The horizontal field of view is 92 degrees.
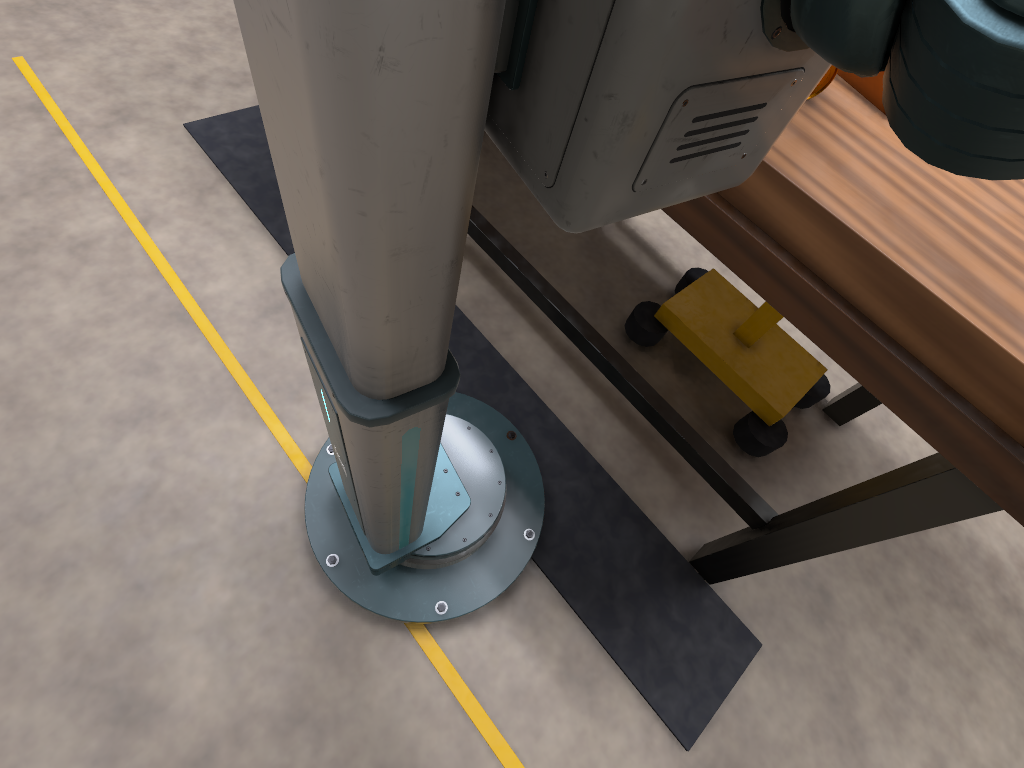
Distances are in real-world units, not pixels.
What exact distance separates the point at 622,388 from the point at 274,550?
2.755 feet

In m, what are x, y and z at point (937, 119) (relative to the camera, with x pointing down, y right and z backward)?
(-0.101, 0.163, -0.191)

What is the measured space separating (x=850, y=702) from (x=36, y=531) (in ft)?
5.857

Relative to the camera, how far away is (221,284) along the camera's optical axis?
134.4 cm

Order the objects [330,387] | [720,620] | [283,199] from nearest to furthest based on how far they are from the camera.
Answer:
[283,199] → [330,387] → [720,620]

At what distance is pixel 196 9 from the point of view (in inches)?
74.90

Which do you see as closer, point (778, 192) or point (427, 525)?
point (778, 192)

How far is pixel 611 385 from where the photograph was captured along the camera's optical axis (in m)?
1.440

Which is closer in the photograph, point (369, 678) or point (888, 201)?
point (888, 201)

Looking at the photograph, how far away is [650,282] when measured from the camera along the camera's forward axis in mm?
1678

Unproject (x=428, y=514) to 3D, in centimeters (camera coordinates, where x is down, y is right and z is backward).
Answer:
(26.3, -16.9, -100.4)

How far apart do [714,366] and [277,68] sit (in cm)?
134.1

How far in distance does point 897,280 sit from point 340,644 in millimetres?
1100

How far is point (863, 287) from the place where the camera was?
59.3 cm

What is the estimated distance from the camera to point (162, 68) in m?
1.706

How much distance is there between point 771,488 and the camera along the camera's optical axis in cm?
138.0

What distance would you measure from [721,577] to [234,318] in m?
1.371

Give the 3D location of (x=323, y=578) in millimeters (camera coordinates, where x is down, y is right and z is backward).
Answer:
(411, -398, -1050)

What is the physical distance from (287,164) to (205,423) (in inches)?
41.05

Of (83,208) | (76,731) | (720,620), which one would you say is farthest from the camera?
(83,208)

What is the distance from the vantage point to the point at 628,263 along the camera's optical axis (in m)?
1.701

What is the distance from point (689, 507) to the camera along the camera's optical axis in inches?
51.23

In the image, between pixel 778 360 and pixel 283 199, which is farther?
pixel 778 360
